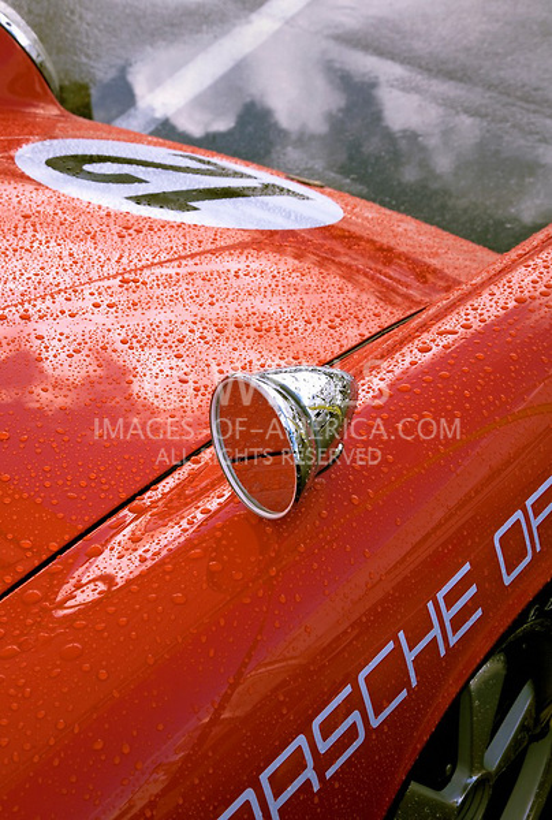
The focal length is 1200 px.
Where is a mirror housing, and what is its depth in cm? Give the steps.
Position in the image: (279, 431)
Endpoints: (234, 491), (329, 368)
Span in pixels = sqrt((329 - 234)^2 + (491 - 368)^2) = 155 px
True span ≈ 11.0 cm
Distance = focal length * true span / span in pixels = 1200 * 11.0 / 155 = 85.2 cm
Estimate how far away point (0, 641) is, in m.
0.82
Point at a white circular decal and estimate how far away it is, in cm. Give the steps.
Position in the image: (174, 186)
Endpoints: (15, 156), (340, 216)
Span in pixels = sqrt((340 - 15)^2 + (216 - 156)^2) = 330 px
True span ≈ 39.5 cm
Distance = focal length * true span / span in pixels = 1200 * 39.5 / 330 = 143.6 cm
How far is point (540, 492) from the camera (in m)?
1.02
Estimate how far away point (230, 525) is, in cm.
88.1
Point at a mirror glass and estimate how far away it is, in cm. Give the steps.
Position in the image: (254, 447)
Endpoints: (231, 379), (279, 515)
Span in pixels = sqrt((279 - 231)^2 + (515 - 379)^2) = 144 px
True span ≈ 10.3 cm
Distance = focal length * true span / span in pixels = 1200 * 10.3 / 144 = 85.8 cm
